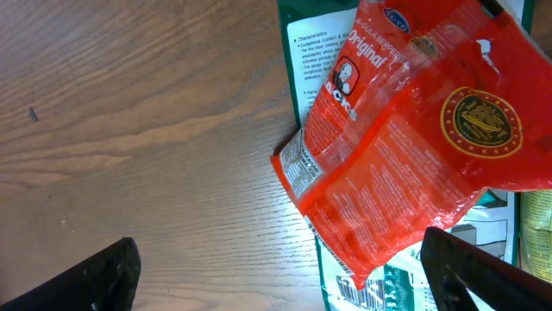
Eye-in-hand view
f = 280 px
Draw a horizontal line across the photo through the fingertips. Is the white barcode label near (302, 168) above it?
Yes

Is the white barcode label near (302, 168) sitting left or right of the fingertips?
Right

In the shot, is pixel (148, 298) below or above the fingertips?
Below

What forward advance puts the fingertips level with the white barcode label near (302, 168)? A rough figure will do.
7 cm

